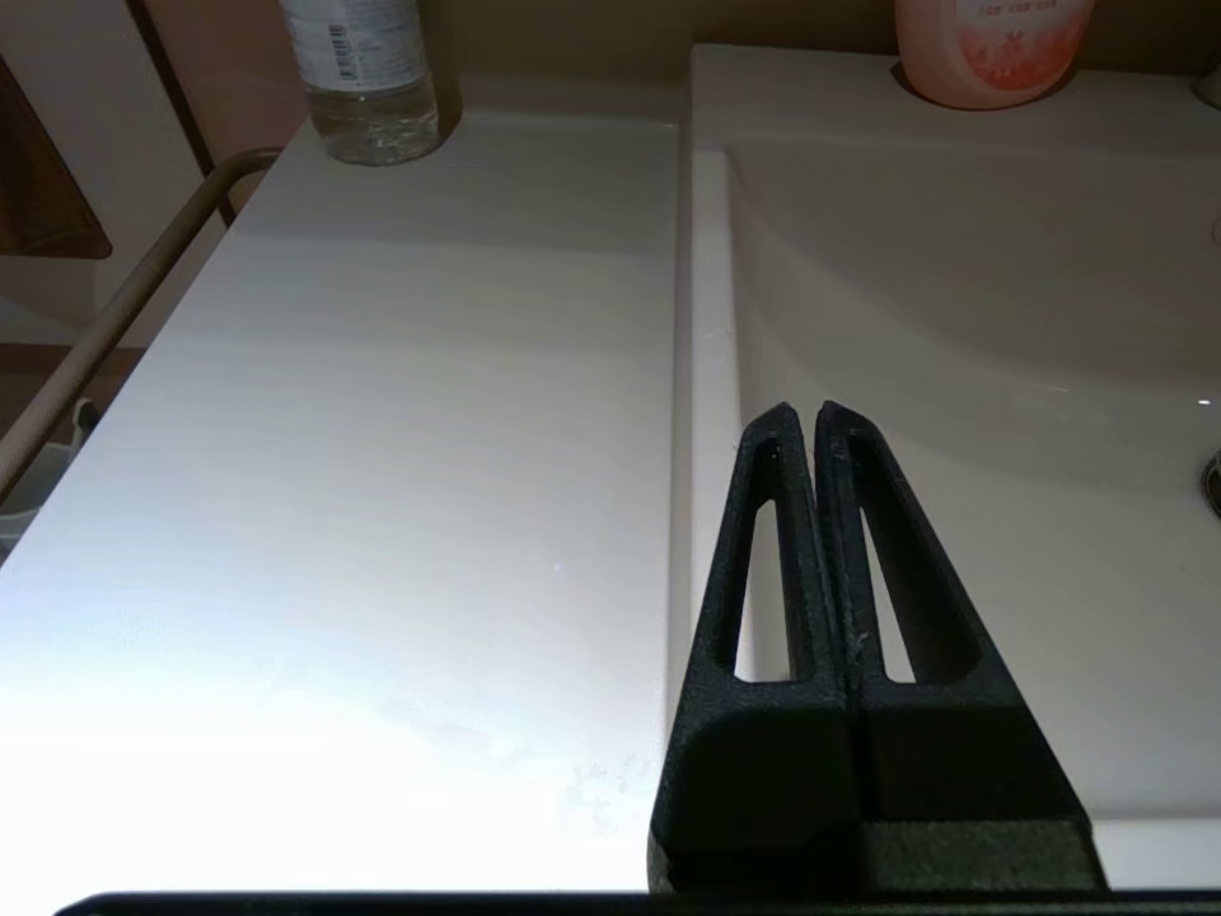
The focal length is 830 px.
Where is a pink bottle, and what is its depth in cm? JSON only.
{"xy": [990, 48], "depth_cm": 40.3}
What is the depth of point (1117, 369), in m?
0.465
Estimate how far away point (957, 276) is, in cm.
43.8
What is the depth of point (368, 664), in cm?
26.5
